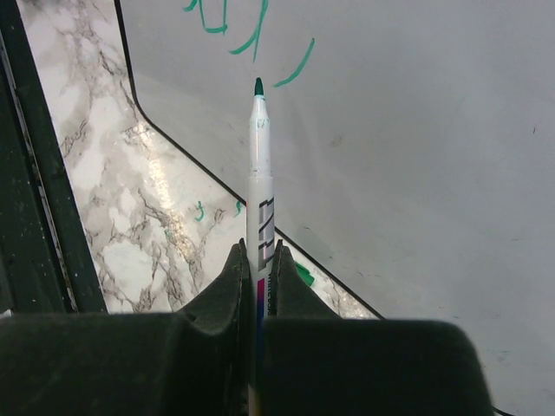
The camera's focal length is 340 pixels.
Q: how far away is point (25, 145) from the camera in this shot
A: about 33.1 cm
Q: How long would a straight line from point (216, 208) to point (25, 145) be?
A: about 20.3 cm
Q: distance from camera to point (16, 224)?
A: about 31.7 cm
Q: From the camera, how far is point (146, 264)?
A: about 30.7 cm
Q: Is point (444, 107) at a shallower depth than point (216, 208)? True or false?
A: true
